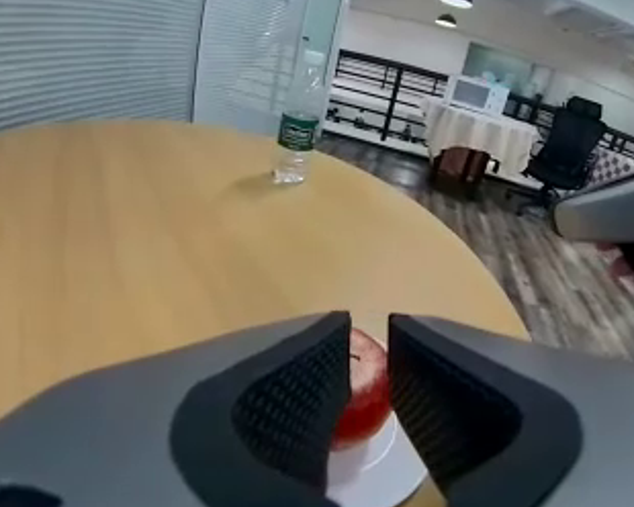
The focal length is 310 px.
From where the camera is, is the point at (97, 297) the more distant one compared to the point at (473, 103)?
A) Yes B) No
B
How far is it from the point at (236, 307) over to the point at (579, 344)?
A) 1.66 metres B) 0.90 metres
A
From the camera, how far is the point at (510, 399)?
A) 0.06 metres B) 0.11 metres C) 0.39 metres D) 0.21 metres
A
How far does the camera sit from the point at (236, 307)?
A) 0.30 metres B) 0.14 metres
A
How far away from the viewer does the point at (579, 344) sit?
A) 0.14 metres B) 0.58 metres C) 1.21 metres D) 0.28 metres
C
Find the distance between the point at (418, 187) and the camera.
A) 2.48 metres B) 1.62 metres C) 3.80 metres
A
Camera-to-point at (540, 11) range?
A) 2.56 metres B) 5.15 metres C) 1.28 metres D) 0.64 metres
A
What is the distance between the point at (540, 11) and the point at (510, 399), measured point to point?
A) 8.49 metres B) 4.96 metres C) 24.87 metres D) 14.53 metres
B
